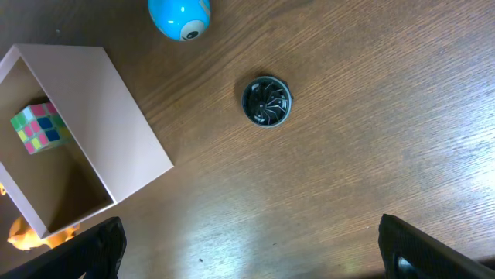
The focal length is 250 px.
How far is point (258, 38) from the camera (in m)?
0.26
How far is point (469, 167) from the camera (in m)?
0.23
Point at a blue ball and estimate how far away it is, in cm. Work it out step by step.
Pixel: (179, 15)
Endpoints: (152, 20), (209, 20)
Span in pixels = 209 - 152 = 57 px
True span ≈ 5.5 cm
Distance from the camera = focal length · true span / span in pixels = 250 · 5.5 / 57 = 24.1 cm
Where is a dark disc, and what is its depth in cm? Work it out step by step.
Pixel: (267, 101)
Endpoints: (250, 83), (285, 119)
Span in pixels = √((285 - 250)² + (119 - 83)²) = 50 px
True span ≈ 5.1 cm
Distance from the camera = focal length · true span / span in pixels = 250 · 5.1 / 50 = 25.5 cm
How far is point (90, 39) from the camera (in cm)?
34.0
